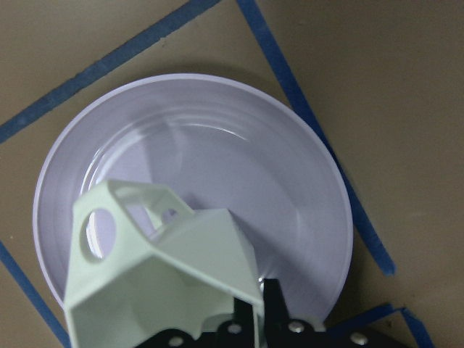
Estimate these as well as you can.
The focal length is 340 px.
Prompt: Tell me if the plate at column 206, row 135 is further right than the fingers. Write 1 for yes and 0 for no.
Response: 0

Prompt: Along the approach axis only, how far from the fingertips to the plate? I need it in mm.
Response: It's 63 mm.

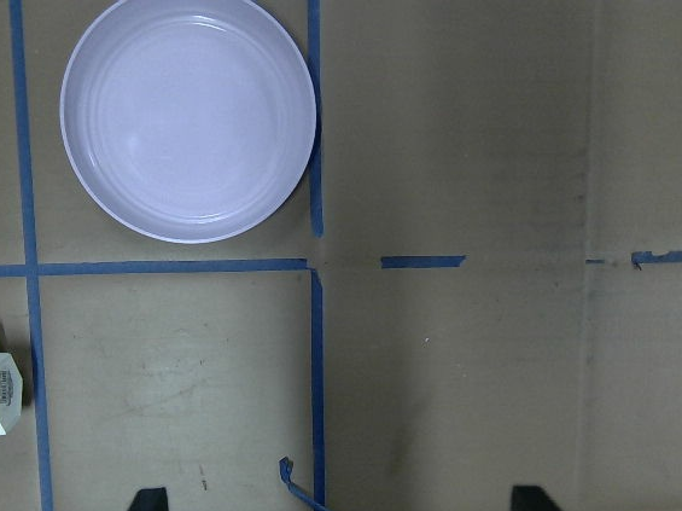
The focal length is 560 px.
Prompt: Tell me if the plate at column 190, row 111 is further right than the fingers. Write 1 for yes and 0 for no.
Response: 0

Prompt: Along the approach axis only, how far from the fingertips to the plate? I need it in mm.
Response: It's 318 mm.

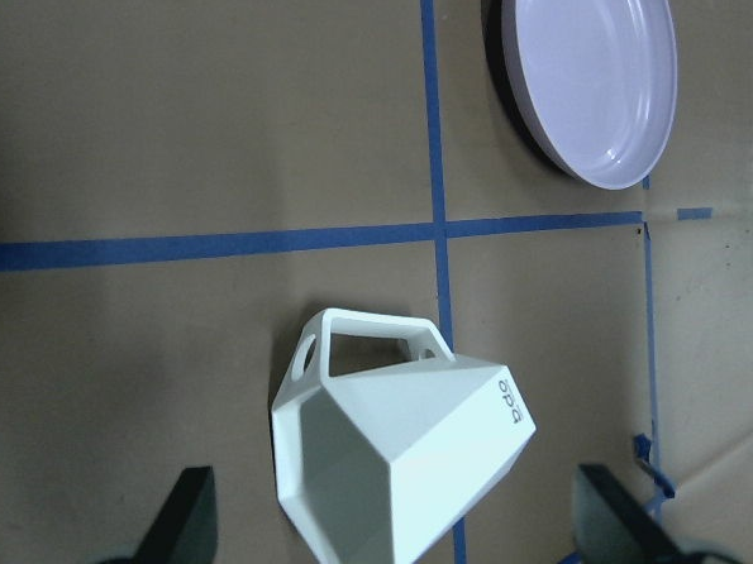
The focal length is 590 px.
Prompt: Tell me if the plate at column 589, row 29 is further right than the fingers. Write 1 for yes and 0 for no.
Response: 1

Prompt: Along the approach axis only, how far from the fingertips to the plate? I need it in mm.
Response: It's 280 mm.

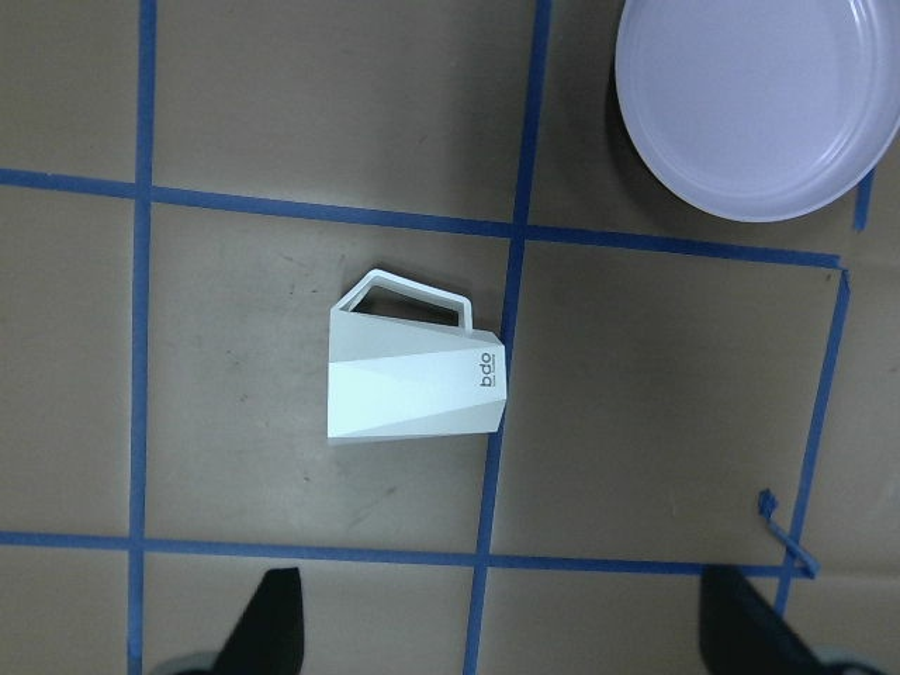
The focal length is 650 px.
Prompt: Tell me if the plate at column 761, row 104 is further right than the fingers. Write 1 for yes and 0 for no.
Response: 1

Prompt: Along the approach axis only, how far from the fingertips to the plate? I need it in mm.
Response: It's 290 mm.

